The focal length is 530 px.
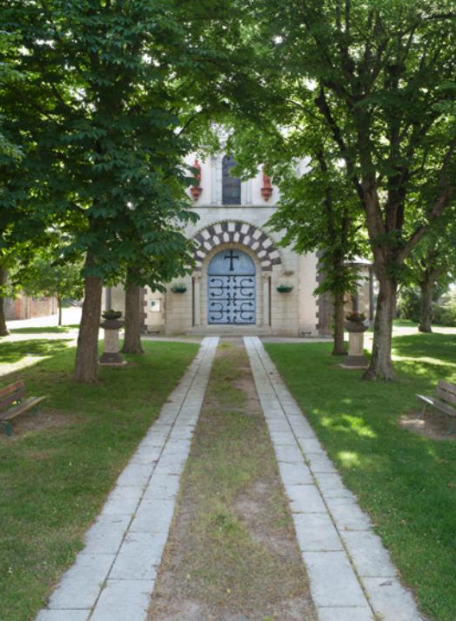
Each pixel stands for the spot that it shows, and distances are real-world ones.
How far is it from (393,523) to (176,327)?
876 inches

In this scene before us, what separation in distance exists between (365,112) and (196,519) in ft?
31.5

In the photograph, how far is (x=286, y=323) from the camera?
26.5 meters

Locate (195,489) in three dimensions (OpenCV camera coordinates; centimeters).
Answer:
(-37, 202, 599)

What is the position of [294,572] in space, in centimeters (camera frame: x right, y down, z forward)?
(53, 206, 417)

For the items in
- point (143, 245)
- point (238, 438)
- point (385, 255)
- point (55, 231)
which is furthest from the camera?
point (55, 231)

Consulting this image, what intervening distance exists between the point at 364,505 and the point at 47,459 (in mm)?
4029

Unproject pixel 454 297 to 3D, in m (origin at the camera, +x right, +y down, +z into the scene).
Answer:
(15.31, -0.90, 35.73)

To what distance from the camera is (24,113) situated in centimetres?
1008

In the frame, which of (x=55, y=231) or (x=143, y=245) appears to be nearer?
(x=143, y=245)

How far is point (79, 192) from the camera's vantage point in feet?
29.5

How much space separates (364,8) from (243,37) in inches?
129

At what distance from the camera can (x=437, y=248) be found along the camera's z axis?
24024mm

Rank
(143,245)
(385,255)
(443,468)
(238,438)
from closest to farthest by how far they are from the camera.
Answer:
(443,468), (238,438), (143,245), (385,255)

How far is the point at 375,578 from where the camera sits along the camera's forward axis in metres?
4.06

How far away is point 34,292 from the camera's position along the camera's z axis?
2854cm

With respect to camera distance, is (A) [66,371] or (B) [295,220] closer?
(A) [66,371]

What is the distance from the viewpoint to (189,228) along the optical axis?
26980mm

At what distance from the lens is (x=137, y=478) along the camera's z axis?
20.8 feet

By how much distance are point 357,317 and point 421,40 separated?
7632mm

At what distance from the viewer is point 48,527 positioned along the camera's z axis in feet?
16.1

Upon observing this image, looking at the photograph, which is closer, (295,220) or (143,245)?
(143,245)

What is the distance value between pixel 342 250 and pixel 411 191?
3.82 m
